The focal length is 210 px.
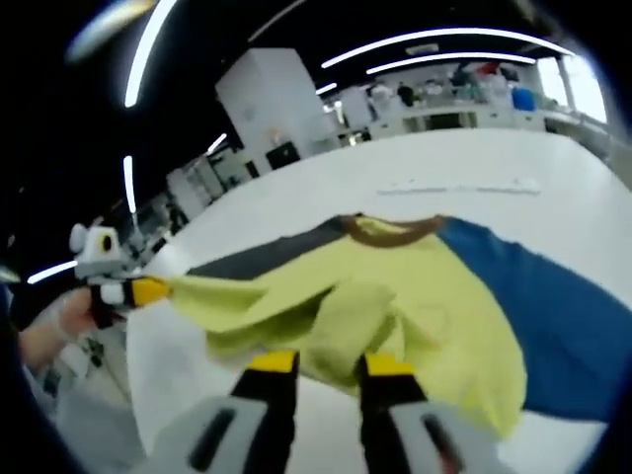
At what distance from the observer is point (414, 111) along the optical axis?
1.672 metres

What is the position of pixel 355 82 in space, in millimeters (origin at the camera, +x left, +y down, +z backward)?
(-791, -4686, -4055)

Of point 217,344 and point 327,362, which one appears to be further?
point 217,344

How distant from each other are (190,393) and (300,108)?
3112 mm

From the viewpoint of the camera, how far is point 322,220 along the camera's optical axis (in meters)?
0.364

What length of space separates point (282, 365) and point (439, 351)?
0.104 metres

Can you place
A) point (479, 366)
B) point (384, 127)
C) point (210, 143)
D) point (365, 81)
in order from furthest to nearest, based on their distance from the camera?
point (210, 143), point (365, 81), point (384, 127), point (479, 366)

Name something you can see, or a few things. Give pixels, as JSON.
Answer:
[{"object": "blue sleeve", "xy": [554, 305]}]

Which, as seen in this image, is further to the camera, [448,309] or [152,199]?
[152,199]

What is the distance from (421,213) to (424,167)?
0.202 m

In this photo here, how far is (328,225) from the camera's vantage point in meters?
0.321

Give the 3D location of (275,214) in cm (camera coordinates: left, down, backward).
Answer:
(12.8, -10.7, -50.7)

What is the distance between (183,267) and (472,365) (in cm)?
70.1

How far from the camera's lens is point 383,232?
24.5 centimetres

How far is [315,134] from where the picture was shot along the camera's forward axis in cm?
245.5

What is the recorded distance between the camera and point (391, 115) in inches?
69.69

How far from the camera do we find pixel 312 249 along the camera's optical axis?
0.292 meters

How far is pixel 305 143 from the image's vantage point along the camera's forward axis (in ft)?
8.024
